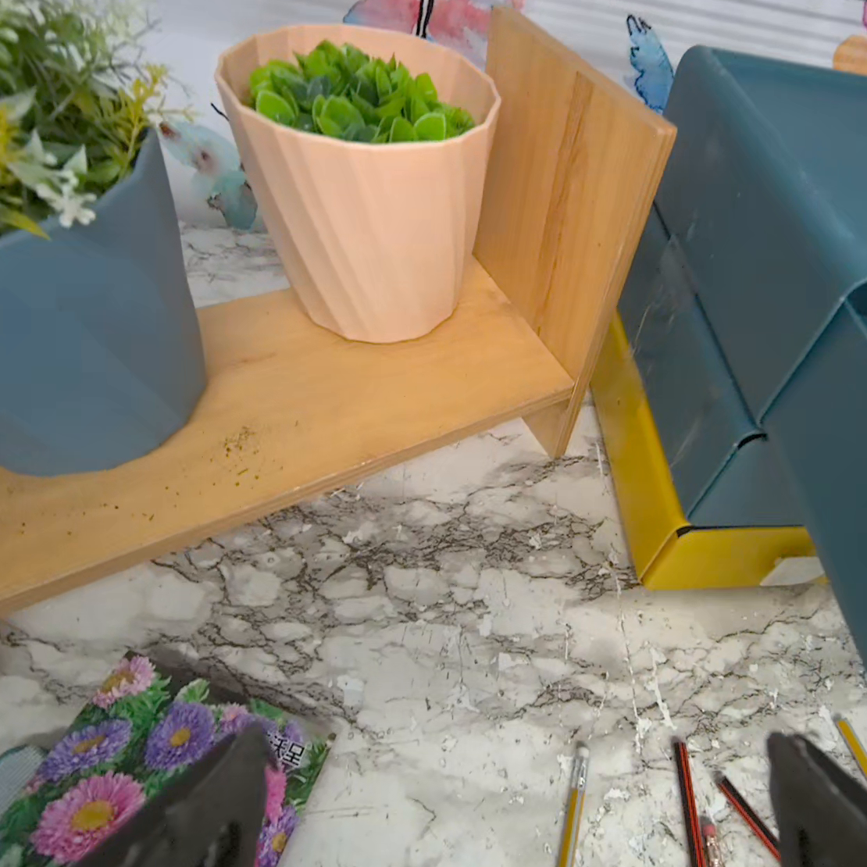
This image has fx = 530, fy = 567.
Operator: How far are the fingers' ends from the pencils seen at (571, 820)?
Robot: 0.208 metres
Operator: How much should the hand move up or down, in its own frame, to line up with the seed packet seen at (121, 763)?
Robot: down by 0.132 metres
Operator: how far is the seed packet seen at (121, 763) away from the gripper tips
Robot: 0.239 metres
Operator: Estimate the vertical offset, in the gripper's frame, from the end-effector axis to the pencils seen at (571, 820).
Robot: down by 0.182 metres
